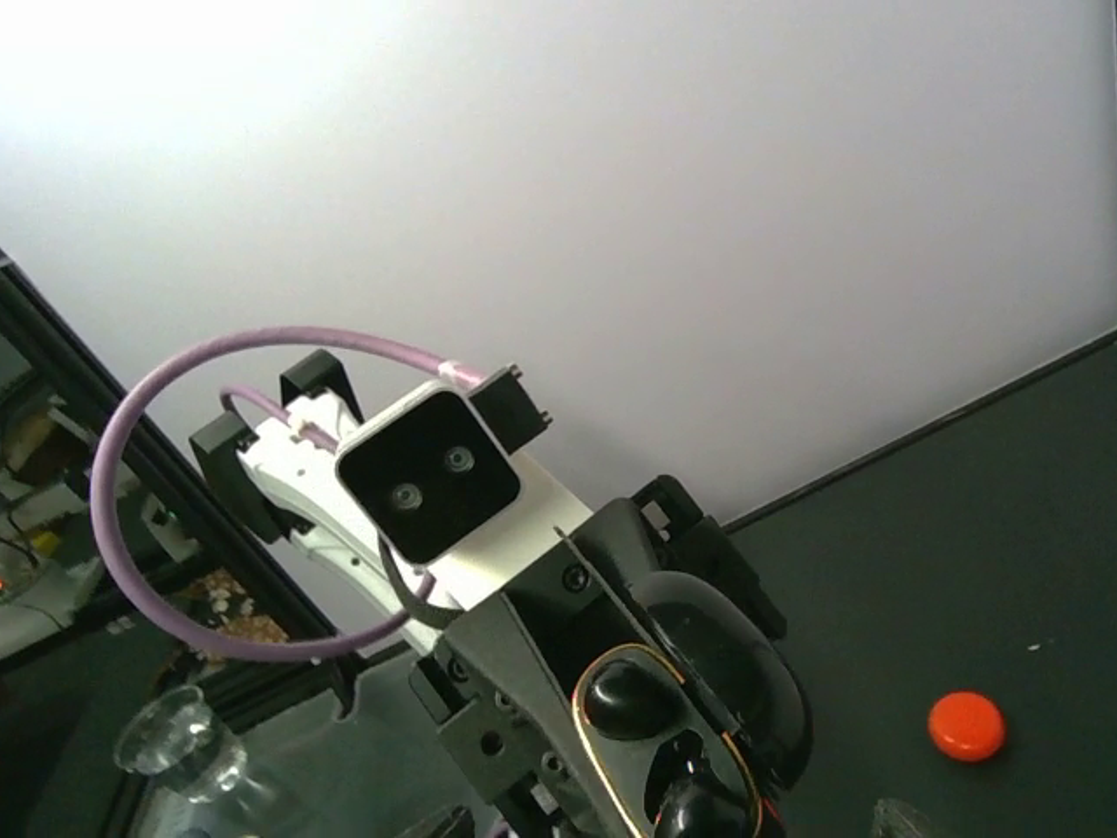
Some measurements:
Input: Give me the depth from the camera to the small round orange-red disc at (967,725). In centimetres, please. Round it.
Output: In this image, the depth of the small round orange-red disc at (967,725) is roughly 52 centimetres.
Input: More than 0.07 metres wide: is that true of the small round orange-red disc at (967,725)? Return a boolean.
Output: False
